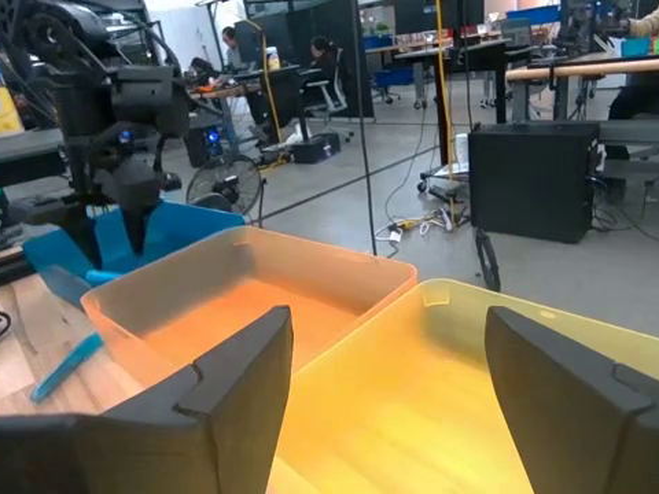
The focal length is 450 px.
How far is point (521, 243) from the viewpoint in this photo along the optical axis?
2.344 metres

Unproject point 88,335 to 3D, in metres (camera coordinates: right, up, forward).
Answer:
(-0.254, -0.094, 0.479)

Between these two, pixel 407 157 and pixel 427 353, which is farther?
pixel 407 157

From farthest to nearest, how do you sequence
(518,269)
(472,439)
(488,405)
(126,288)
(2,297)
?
(518,269)
(2,297)
(126,288)
(488,405)
(472,439)

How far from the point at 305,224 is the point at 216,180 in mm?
695

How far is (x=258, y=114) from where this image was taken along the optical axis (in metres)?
5.257

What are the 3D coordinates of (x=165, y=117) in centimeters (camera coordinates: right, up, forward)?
(-17.3, 13.7, 47.7)

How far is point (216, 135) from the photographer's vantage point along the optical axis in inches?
216.84

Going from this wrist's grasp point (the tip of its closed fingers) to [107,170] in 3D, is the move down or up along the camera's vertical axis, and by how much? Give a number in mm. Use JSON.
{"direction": "up", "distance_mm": 102}

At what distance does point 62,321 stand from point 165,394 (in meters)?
0.538

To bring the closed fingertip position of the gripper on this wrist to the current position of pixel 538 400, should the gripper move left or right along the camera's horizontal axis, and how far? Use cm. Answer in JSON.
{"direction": "right", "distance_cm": 2.3}

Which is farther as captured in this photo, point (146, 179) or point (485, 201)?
point (485, 201)

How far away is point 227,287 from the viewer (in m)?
0.510

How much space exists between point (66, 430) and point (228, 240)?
47.5cm

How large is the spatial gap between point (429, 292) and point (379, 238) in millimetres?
2449

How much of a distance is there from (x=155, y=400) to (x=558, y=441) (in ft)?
0.218

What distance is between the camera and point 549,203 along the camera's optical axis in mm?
2223

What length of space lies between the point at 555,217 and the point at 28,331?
7.544 ft

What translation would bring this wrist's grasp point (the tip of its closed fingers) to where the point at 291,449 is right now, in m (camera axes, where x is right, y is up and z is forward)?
(-0.039, -0.107, 0.168)

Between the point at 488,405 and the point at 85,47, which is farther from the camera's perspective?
the point at 85,47

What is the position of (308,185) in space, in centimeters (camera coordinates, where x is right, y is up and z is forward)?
(-19.5, 57.0, 418.3)

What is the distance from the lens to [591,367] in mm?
71

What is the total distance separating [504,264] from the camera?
217.7 cm

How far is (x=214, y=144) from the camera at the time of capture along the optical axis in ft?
17.912

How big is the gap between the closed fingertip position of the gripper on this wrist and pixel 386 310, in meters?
0.202

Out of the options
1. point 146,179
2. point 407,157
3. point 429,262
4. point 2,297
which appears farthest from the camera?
point 407,157

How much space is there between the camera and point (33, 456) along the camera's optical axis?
0.117 ft
